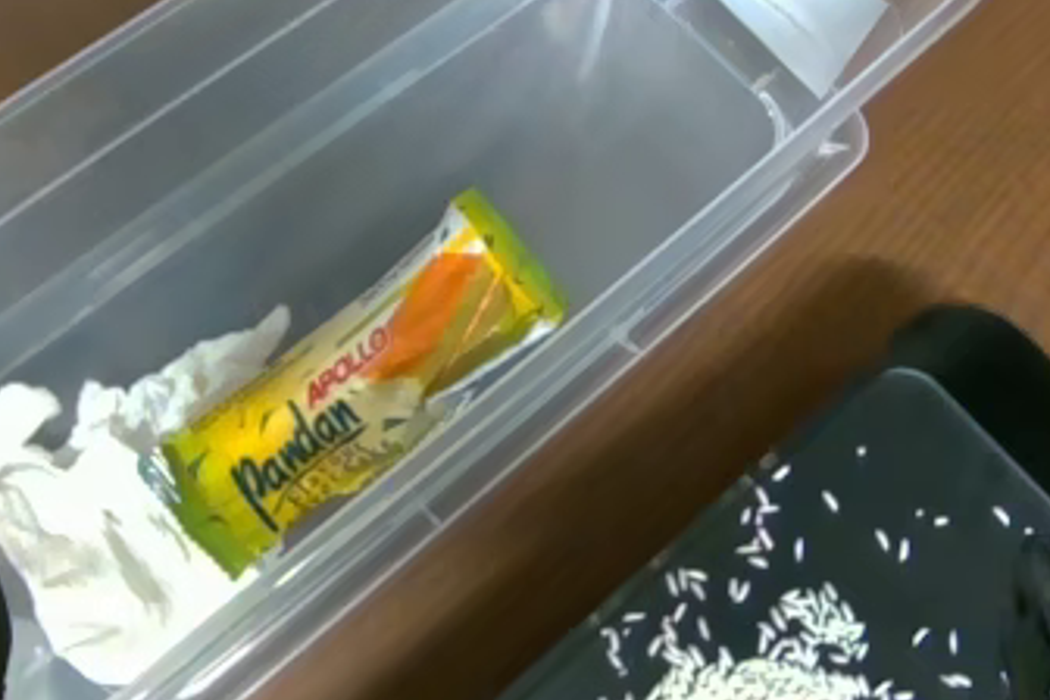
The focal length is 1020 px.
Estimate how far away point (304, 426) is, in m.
0.299
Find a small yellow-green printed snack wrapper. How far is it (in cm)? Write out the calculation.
Pixel: (339, 410)
Edges: (189, 526), (524, 249)
Size in the image = sqrt((524 - 189)**2 + (526 - 249)**2) = 435 px
Actual size ~ 13.1 cm
Depth = focal length * actual size / size in the image = 1020 * 13.1 / 435 = 30.7 cm
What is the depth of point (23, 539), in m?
0.273
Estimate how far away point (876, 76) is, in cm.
27.0
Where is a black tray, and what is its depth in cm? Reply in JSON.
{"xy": [964, 454], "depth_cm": 32.3}
